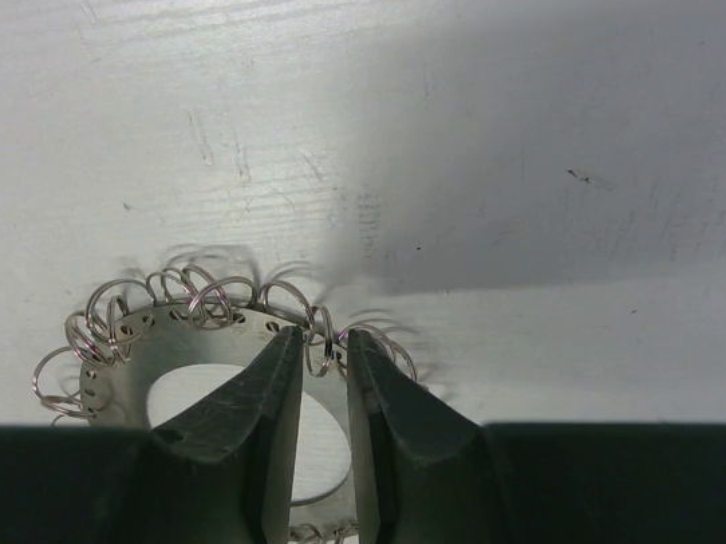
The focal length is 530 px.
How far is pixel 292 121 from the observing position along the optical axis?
138 millimetres

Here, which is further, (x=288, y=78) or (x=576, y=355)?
(x=576, y=355)

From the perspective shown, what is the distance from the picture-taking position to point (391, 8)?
0.120 meters

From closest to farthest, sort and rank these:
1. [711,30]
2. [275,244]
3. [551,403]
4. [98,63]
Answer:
[711,30], [98,63], [275,244], [551,403]

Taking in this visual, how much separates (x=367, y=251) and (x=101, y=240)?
8.8 cm

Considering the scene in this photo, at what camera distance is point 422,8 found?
0.391 ft

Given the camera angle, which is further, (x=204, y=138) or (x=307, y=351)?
(x=307, y=351)

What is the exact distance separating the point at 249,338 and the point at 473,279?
0.257 feet

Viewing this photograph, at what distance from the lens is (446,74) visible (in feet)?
0.414

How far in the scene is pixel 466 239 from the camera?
15.0 centimetres

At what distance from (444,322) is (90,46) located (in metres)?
0.127

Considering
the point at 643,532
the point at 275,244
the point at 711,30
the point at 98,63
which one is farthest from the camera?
the point at 275,244

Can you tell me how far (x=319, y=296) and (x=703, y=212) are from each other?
0.353 feet

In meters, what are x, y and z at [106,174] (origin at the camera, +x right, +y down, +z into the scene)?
(-0.077, -0.029, 0.154)

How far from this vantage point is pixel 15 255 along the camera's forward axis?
17.7cm

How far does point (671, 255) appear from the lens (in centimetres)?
14.5

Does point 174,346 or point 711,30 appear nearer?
point 711,30

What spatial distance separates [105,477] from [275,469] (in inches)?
2.04

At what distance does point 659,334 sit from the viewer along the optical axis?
159mm

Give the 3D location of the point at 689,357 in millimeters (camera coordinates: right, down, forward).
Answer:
(98, 25, 162)

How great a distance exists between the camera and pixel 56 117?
5.71 inches

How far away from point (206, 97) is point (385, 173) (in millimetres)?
51

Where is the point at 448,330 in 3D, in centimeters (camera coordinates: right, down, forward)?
(2.7, 1.8, 16.9)
